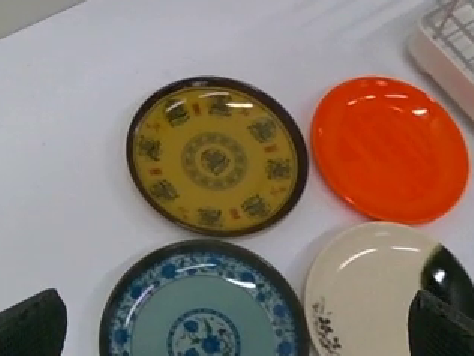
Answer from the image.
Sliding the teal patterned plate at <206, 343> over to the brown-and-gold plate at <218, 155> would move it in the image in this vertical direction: up.
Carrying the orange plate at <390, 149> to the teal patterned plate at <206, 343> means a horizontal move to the left in the frame.
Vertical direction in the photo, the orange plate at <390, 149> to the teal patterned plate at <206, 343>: down.
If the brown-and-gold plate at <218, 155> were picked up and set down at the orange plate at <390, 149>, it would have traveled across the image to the right.
